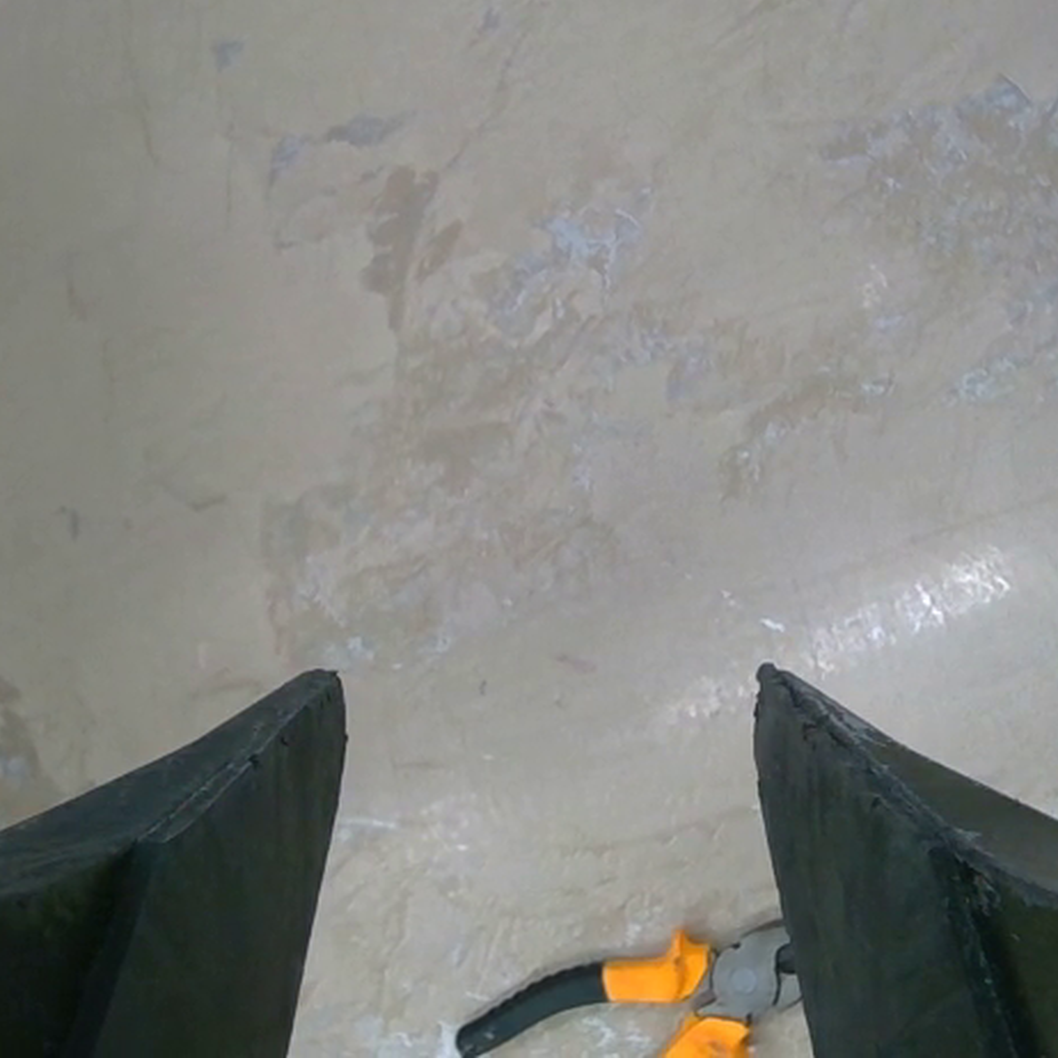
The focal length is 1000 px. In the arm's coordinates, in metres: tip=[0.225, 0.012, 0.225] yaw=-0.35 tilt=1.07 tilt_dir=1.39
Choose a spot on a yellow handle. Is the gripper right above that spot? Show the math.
Yellow handle: pixel (662, 978)
Going straight down, the gripper lands at: (733, 730)
Error right in the picture ≈ -0.024 m
Error up in the picture ≈ -0.079 m
Picture right, in the arm's axes = (cos(yaw), sin(yaw)) = (cos(-0.35), sin(-0.35)) = (0.939, -0.343)
Picture up, in the arm's axes = (-sin(yaw), cos(yaw)) = (0.343, 0.939)
Move = error right × picture right + error up × picture up = -0.024 × (0.939, -0.343) + (-0.079) × (0.343, 0.939) = (-0.050, -0.066) m
Target = tip + move = (0.225, 0.012) + (-0.050, -0.066) = (0.175, -0.054) m
Length of the move = √((-0.050)² + (-0.066)²) = 0.083 m
Lined up (within 0.02 m)? 0.083 ≥ 0.02, so no
